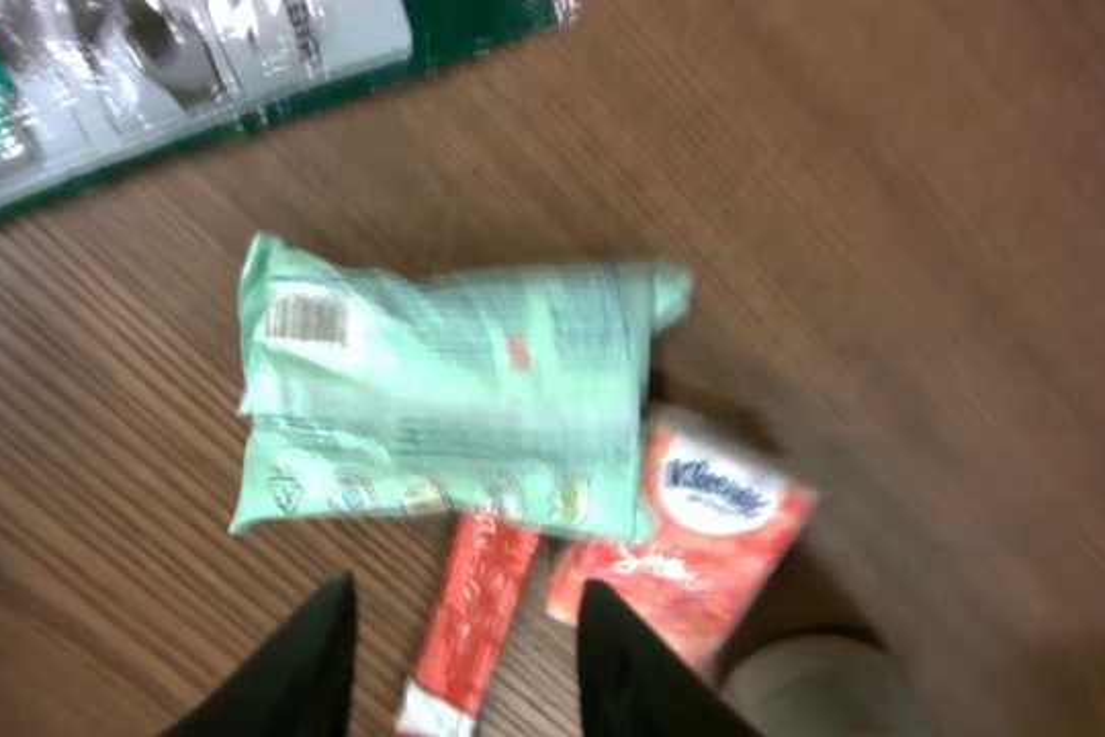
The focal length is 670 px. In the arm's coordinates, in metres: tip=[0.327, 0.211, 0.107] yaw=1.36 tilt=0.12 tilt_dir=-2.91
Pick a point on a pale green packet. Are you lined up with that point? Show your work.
Pale green packet: pixel (447, 389)
Going straight down, the gripper lands at: (484, 402)
Gap right in the picture ~ -0.010 m
Gap up in the picture ~ 0.003 m
Picture right, in the arm's axes = (cos(yaw), sin(yaw)) = (cos(1.36), sin(1.36)) = (0.209, 0.978)
Picture up, in the arm's axes = (-sin(yaw), cos(yaw)) = (-0.978, 0.209)
Move = gap right * picture right + gap up * picture up = -0.010 * (0.209, 0.978) + 0.003 * (-0.978, 0.209) = (-0.005, -0.009) m
Target = tip + move = (0.327, 0.211) + (-0.005, -0.009) = (0.322, 0.202) m
Length of the move = sqrt((-0.005)**2 + (-0.009)**2) = 0.010 m
Lined up (within 0.02 m)? 0.010 < 0.02, so yes
